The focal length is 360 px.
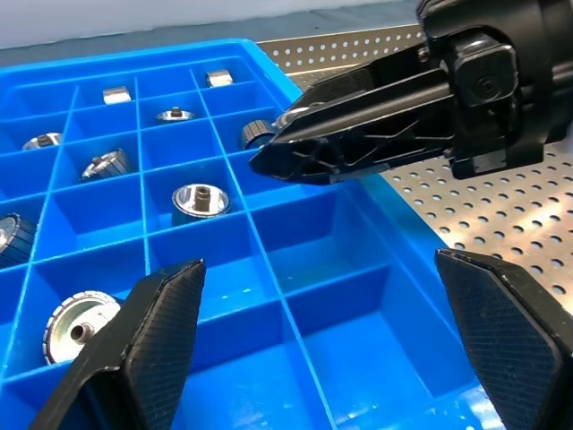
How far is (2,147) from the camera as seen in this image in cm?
23.9

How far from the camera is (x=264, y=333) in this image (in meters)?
0.163

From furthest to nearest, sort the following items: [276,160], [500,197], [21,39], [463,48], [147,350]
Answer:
[21,39]
[500,197]
[276,160]
[463,48]
[147,350]

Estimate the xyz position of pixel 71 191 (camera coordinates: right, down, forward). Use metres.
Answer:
(-0.124, -0.016, 0.200)

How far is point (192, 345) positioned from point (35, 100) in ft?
0.979

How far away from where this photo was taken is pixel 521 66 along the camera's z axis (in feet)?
0.347

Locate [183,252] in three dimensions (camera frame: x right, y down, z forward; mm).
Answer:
(-56, 18, 191)

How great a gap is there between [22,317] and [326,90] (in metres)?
0.159

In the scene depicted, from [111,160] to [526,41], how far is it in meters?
0.224

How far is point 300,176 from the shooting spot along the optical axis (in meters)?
0.145

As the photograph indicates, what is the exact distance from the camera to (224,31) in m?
0.555

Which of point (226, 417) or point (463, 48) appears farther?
point (226, 417)

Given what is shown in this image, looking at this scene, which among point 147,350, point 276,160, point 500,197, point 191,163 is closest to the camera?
point 147,350

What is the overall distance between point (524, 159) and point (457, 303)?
0.219 ft

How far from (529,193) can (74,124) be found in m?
0.349

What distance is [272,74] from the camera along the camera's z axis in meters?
0.274

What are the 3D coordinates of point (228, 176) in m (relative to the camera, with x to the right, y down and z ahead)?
(-0.037, -0.027, 0.221)

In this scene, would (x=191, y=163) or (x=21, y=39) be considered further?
(x=21, y=39)

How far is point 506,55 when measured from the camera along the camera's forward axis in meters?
0.102

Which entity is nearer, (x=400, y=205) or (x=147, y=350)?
(x=147, y=350)

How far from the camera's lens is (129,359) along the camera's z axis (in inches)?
2.38

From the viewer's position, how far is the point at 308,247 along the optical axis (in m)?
0.218

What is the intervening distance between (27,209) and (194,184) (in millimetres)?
94
